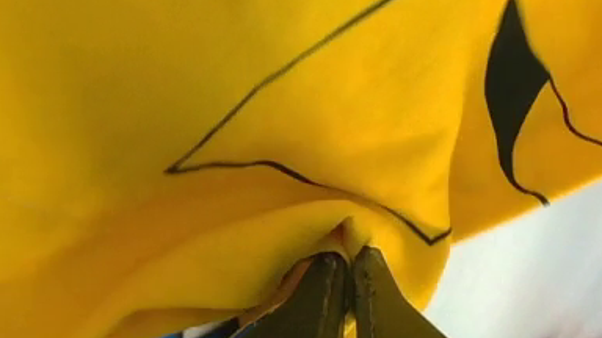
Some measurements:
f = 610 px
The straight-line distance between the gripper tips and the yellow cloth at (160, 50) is 65 mm.
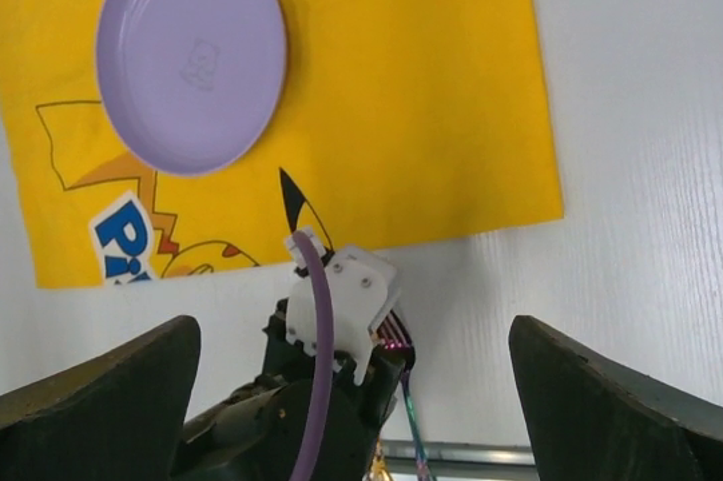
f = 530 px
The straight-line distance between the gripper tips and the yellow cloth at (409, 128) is 274 mm.
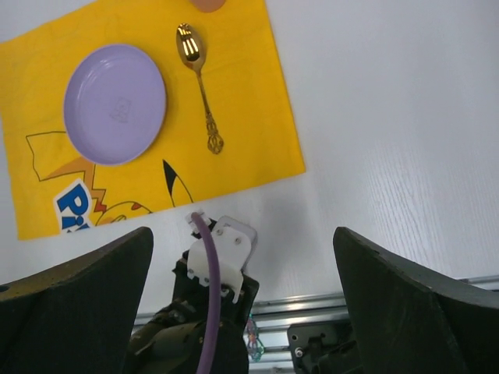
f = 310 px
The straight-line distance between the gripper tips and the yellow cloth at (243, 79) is 362 mm.
